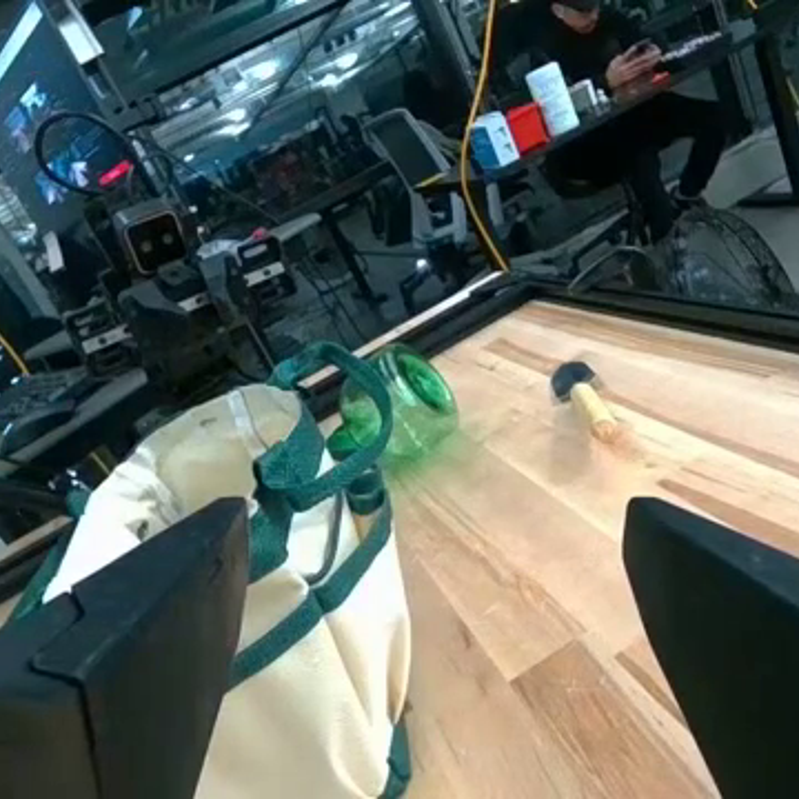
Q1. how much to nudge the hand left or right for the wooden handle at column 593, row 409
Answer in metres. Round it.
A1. 0.14 m right

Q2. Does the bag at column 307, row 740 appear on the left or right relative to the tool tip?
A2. left

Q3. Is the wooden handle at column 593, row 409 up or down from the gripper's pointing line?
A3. down

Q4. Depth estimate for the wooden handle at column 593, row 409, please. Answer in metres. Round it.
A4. about 0.49 m

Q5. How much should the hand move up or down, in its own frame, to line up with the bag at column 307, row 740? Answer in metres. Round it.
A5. 0.15 m down

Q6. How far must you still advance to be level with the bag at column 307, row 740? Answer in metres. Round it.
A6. about 0.11 m

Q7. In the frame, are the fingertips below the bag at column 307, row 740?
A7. no

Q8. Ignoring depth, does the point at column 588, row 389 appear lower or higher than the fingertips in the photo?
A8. higher

